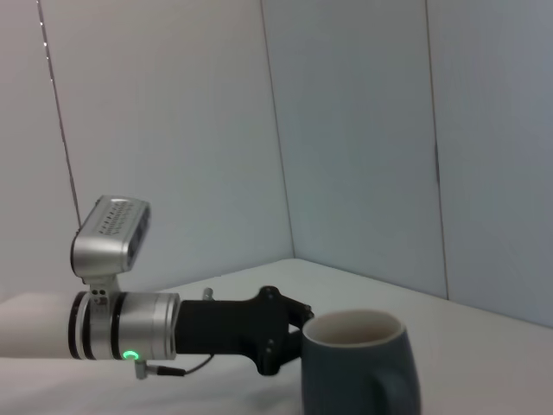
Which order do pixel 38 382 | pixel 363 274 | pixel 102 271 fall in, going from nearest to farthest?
pixel 102 271
pixel 38 382
pixel 363 274

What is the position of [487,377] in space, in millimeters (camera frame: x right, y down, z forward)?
(189, 155, 485)

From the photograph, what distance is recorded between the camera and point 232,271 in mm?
978

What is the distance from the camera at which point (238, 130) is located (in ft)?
3.182

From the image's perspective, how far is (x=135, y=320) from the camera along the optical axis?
0.437 m

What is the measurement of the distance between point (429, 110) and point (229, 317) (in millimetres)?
384

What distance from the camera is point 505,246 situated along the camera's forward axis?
60.1 cm

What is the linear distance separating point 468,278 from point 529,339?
0.117 m

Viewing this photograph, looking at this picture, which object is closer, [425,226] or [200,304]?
[200,304]

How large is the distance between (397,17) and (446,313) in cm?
38.0

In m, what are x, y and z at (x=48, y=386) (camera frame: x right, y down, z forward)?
(-0.251, 0.192, 0.568)

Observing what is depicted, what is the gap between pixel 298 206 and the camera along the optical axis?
3.225 ft

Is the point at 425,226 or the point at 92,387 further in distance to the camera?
the point at 425,226

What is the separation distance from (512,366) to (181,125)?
2.123 ft

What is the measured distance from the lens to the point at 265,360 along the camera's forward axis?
0.417 metres

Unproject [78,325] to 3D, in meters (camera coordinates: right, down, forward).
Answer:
(-0.166, 0.095, 0.429)

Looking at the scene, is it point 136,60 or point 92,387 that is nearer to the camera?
point 92,387

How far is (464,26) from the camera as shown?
1.946 ft

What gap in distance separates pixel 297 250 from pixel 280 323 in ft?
1.918

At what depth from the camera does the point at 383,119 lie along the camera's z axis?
737 millimetres

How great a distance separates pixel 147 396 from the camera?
1.714ft

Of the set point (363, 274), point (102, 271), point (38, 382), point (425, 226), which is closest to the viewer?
point (102, 271)

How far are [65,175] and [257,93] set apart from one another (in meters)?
0.370
